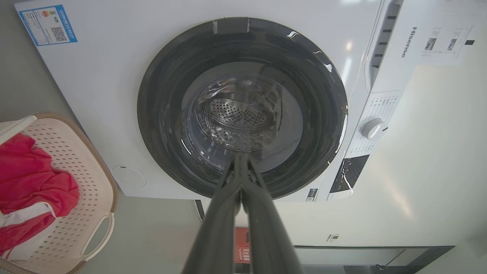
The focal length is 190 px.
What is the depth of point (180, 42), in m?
0.389
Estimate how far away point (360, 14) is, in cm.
37.2
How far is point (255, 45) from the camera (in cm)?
37.4
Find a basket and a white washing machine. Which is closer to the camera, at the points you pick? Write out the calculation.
Basket: pixel (59, 257), depth ≈ 38.7 cm
White washing machine: pixel (198, 80), depth ≈ 44.2 cm
Depths: 38.7 < 44.2
Answer: basket
